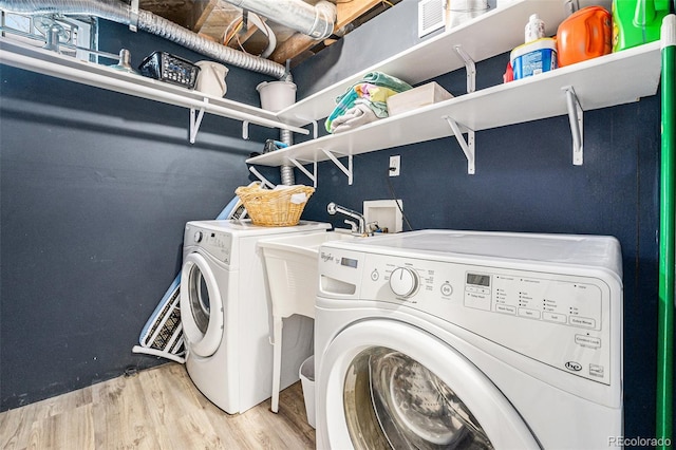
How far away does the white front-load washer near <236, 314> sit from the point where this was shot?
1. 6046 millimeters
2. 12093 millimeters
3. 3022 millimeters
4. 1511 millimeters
4

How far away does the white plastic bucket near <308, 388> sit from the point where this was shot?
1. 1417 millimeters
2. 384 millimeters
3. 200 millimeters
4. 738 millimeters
1

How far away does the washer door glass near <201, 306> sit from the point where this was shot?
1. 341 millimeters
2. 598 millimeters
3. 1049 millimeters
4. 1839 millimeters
4

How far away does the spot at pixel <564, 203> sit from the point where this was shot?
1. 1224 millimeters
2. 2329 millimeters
1

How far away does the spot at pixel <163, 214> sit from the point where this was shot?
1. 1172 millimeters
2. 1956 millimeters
2

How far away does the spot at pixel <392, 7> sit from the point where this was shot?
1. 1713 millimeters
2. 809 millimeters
1

